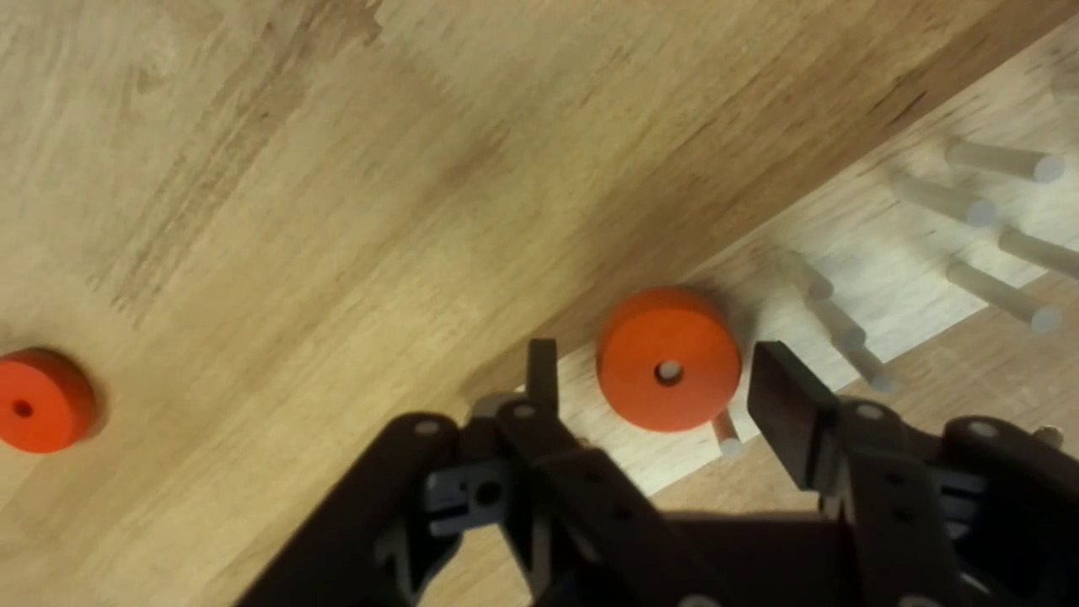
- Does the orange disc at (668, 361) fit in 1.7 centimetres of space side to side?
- No.
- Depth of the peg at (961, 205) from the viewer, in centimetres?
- 15.5 centimetres.
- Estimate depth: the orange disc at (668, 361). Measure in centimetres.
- 16.5 centimetres.
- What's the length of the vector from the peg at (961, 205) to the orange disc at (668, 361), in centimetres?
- 8.2 centimetres.
